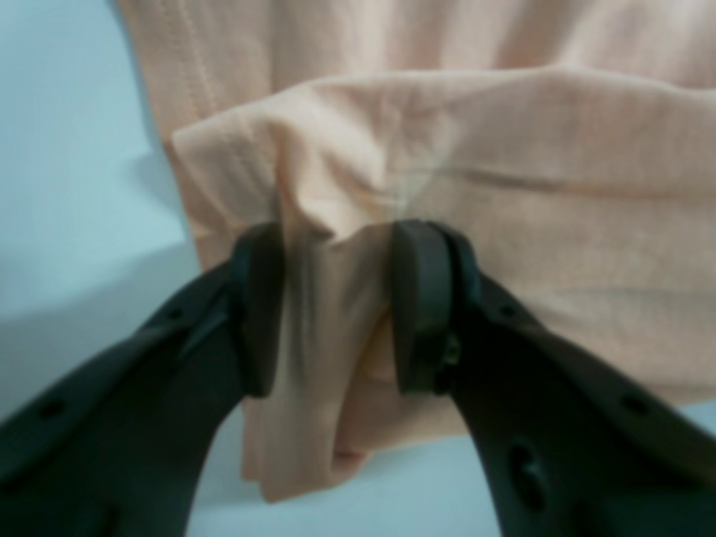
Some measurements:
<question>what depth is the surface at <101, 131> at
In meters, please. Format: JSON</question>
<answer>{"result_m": 0.130}</answer>
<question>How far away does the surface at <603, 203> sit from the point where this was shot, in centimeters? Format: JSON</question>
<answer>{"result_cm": 11.8}</answer>
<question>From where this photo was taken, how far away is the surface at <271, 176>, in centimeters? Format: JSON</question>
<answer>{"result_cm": 11.3}</answer>
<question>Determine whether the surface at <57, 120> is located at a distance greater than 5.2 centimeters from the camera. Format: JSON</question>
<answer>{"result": true}</answer>
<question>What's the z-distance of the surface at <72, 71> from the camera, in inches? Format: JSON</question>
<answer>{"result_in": 5.0}</answer>
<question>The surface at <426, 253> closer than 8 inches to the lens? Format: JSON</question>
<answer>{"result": true}</answer>
